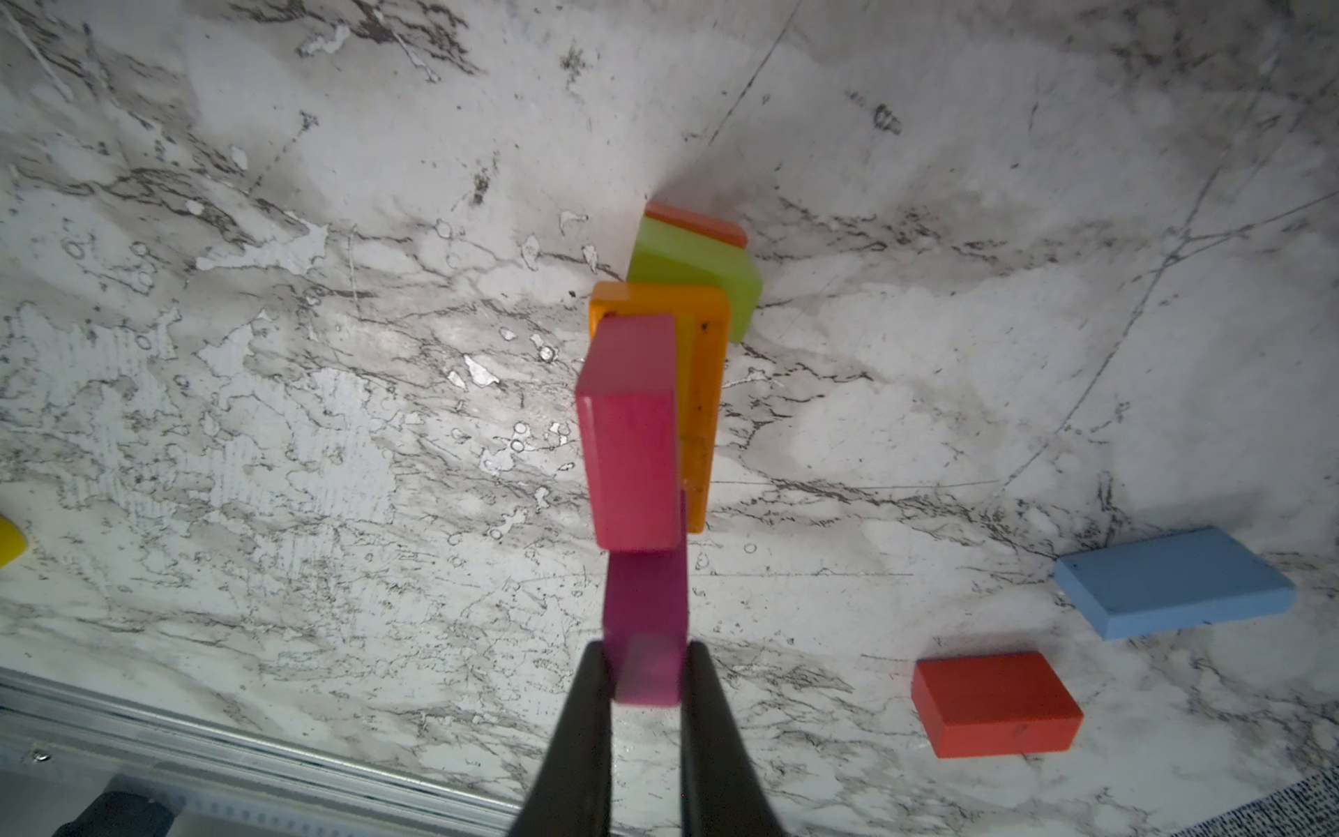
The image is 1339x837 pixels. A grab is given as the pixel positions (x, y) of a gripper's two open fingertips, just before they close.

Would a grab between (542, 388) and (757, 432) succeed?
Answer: Yes

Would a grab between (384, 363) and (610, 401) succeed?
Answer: No

